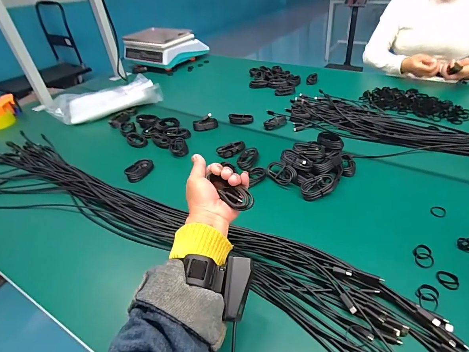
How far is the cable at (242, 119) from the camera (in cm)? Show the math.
Edge pixels: (228, 118), (253, 120)
True size: about 7.6 cm
Apparent size = sqrt((253 - 228)^2 + (120 - 118)^2) = 25 px
Focal length: about 280 px
Distance from the camera = focal length * true size / apparent size = 280 * 7.6 / 25 = 85.1 cm
